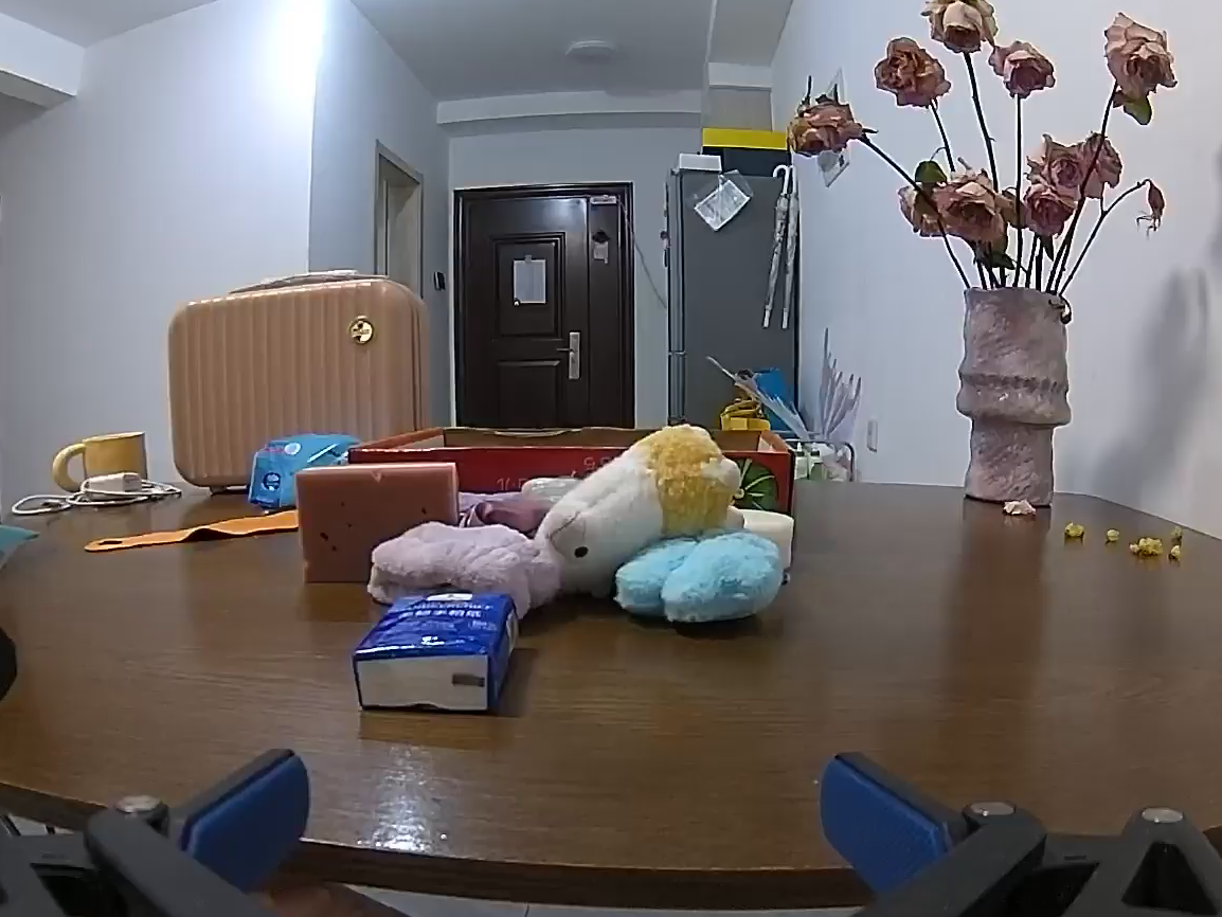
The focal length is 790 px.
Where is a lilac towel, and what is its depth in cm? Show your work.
Pixel: (450, 555)
Edge pixels: (372, 557), (561, 576)
Apparent size = √((561 - 372)² + (576 - 557)²) = 190 px
True size ≈ 10.1 cm
Distance = focal length × true size / apparent size = 790 × 10.1 / 190 = 42.0 cm
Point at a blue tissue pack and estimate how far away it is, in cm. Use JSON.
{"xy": [439, 651], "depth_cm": 28.5}
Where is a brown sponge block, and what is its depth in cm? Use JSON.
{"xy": [376, 518], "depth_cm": 46.1}
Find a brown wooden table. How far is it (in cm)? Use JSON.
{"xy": [884, 678], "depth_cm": 31.5}
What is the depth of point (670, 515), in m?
0.409
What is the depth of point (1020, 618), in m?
0.387
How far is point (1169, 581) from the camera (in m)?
0.453
